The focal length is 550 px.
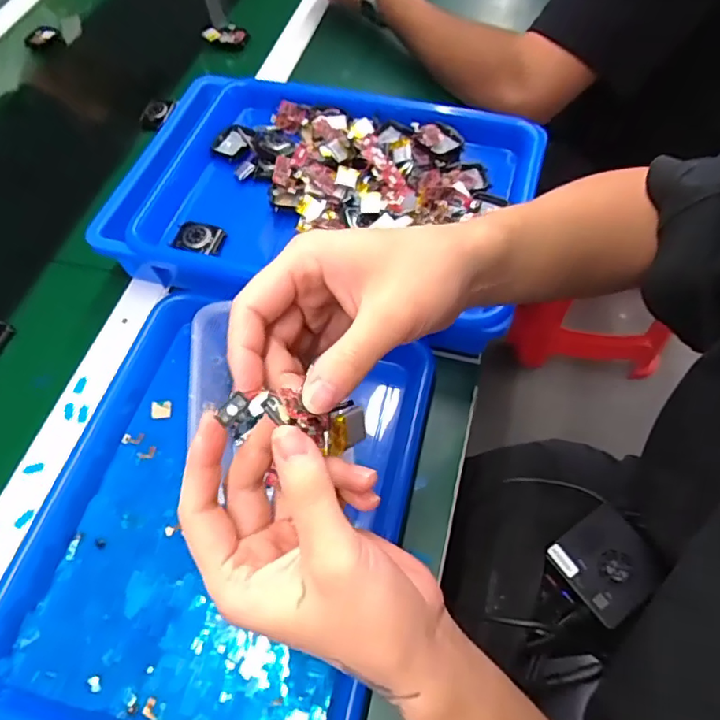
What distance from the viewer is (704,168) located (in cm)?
35.0

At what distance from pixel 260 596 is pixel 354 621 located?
4.1 cm

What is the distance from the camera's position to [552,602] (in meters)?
0.463

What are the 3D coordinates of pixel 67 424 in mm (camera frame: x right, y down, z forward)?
(-242, 54, 457)

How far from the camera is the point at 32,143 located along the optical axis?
1.350 metres

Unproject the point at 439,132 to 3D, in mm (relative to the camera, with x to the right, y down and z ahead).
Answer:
(76, -219, 532)

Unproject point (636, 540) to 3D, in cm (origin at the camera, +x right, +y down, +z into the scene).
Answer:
(22.4, 14.7, 44.9)

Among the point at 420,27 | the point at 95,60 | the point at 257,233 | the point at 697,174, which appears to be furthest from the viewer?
the point at 95,60

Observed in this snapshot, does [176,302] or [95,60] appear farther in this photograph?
[95,60]

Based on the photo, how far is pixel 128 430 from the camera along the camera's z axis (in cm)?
44.6

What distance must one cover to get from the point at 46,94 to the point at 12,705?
1324 mm

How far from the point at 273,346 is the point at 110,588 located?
0.241 meters

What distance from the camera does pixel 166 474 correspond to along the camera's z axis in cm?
42.5

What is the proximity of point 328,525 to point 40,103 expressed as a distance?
4.705ft

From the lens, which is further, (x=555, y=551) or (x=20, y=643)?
(x=555, y=551)

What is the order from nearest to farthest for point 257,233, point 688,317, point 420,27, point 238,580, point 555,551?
point 238,580, point 688,317, point 555,551, point 257,233, point 420,27

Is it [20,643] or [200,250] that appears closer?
[20,643]

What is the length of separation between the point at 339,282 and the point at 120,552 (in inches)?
10.83

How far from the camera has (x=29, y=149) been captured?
1362 mm

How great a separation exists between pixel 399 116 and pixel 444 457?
13.43 inches

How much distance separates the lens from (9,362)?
49.9cm

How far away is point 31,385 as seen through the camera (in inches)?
19.49

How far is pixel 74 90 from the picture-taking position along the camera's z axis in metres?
1.231
